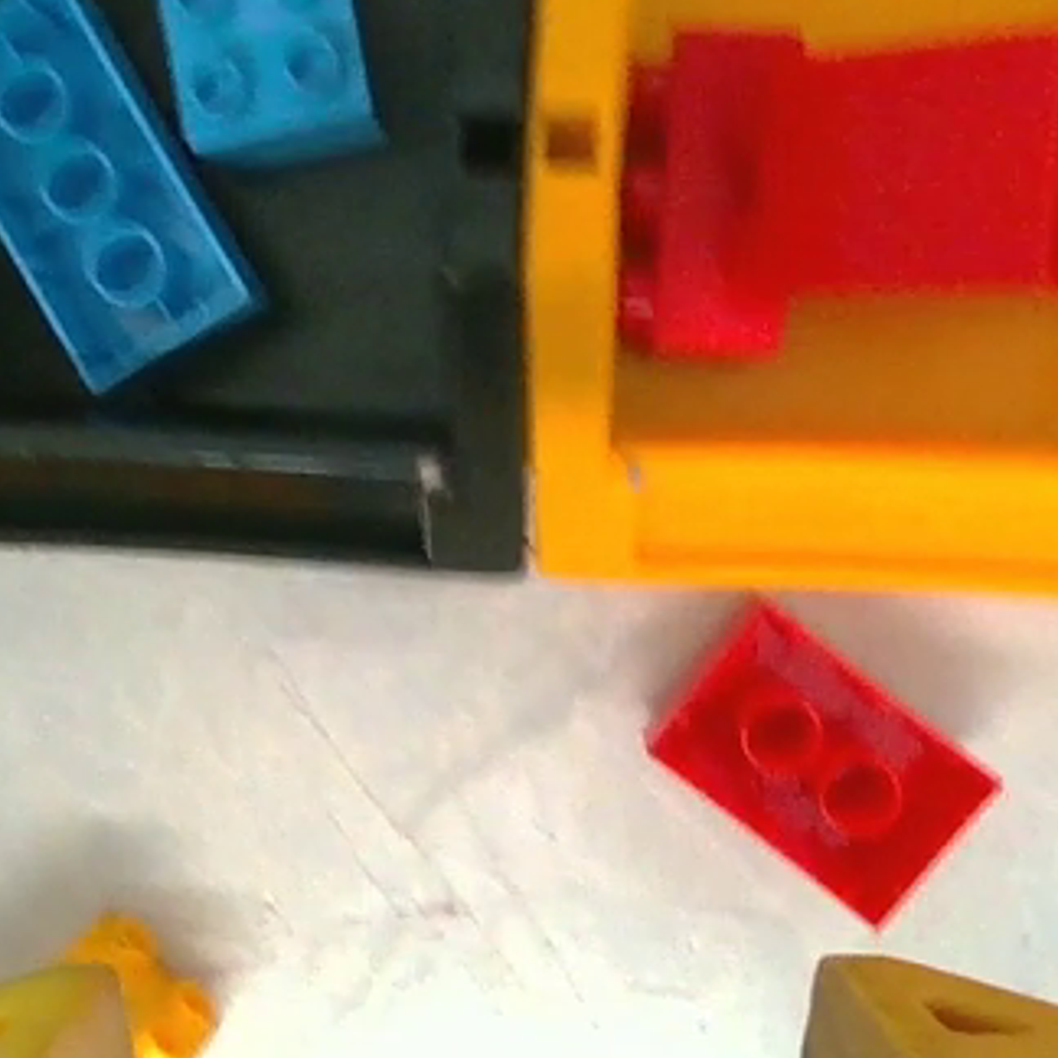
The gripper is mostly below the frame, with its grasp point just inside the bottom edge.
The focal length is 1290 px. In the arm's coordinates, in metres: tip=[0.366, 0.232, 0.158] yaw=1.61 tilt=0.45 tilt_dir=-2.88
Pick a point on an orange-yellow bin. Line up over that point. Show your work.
Orange-yellow bin: pixel (883, 507)
Spot straight below the gripper: (541, 725)
Error right in the image ≈ 0.052 m
Error up in the image ≈ 0.038 m
Image right, in the arm's axes = (cos(yaw), sin(yaw)) = (cos(1.61), sin(1.61)) = (-0.039, 0.999)
Image up, in the arm's axes = (-sin(yaw), cos(yaw)) = (-0.999, -0.039)
Move = error right × image right + error up × image up = 0.052 × (-0.039, 0.999) + 0.038 × (-0.999, -0.039) = (-0.040, 0.050) m
New position = tip + move = (0.366, 0.232) + (-0.040, 0.050) = (0.326, 0.282) m
Length of the move = √((-0.040)² + 0.050²) = 0.064 m
Lined up already (within 0.02 m)? 0.064 ≥ 0.02, so no
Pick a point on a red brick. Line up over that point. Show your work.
Red brick: pixel (824, 759)
Spot straight below the gripper: (541, 725)
Error right in the image ≈ 0.047 m
Error up in the image ≈ -0.003 m
Image right, in the arm's axes = (cos(yaw), sin(yaw)) = (cos(1.61), sin(1.61)) = (-0.039, 0.999)
Image up, in the arm's axes = (-sin(yaw), cos(yaw)) = (-0.999, -0.039)
Move = error right × image right + error up × image up = 0.047 × (-0.039, 0.999) + (-0.003) × (-0.999, -0.039) = (0.001, 0.047) m
New position = tip + move = (0.366, 0.232) + (0.001, 0.047) = (0.367, 0.279) m
Length of the move = √(0.001² + 0.047²) = 0.047 m
Lined up already (within 0.02 m)? 0.047 ≥ 0.02, so no
